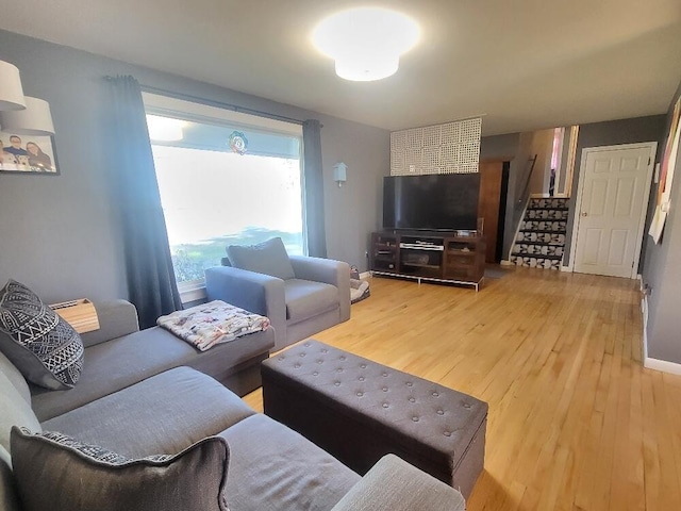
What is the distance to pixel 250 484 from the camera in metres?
0.95

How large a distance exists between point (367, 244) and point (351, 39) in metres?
3.26

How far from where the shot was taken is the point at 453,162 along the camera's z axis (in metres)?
4.57

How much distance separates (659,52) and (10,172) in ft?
15.0

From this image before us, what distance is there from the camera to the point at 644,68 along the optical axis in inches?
106

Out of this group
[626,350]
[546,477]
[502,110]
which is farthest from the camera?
[502,110]

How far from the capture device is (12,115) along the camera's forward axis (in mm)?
1801

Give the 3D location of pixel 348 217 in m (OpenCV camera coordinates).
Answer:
(0.11, -0.54, 4.62)

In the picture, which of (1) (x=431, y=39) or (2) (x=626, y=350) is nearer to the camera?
(1) (x=431, y=39)

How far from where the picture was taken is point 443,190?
14.8 feet

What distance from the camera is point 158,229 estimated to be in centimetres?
260

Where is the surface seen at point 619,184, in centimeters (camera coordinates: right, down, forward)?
(410, -104, 476)

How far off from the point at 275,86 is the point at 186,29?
3.61ft

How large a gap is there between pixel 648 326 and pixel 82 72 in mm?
4708

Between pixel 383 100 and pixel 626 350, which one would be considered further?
pixel 383 100

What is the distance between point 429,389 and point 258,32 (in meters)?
2.30

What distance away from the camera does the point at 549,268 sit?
18.1 feet

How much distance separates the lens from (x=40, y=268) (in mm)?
2215

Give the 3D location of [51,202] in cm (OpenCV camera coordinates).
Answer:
(-199, -36, 223)

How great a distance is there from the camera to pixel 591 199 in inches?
196

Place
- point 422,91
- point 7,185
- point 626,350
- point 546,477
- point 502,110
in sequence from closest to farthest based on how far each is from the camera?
point 546,477 → point 7,185 → point 626,350 → point 422,91 → point 502,110

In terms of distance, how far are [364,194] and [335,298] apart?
2.24 metres

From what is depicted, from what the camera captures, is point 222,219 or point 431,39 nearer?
point 431,39
